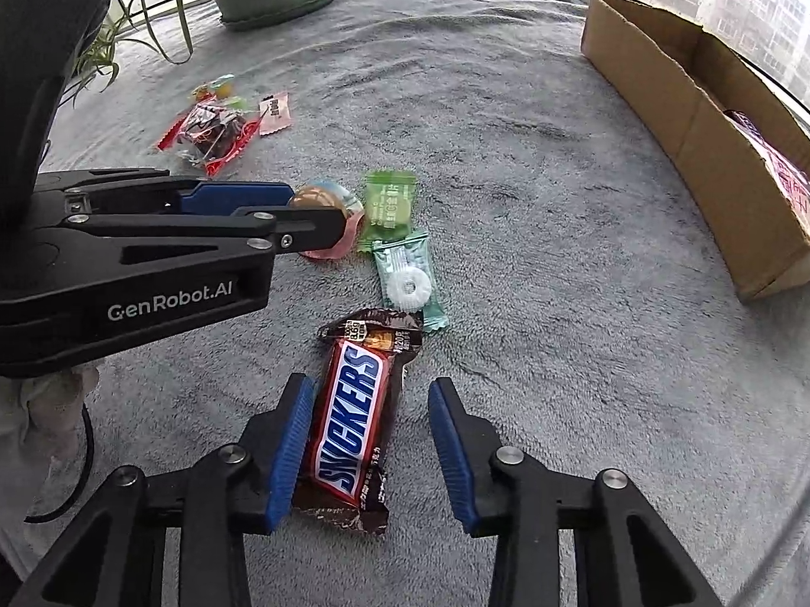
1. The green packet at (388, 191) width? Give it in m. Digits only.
0.021
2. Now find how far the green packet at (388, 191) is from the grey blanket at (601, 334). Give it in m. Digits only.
0.117
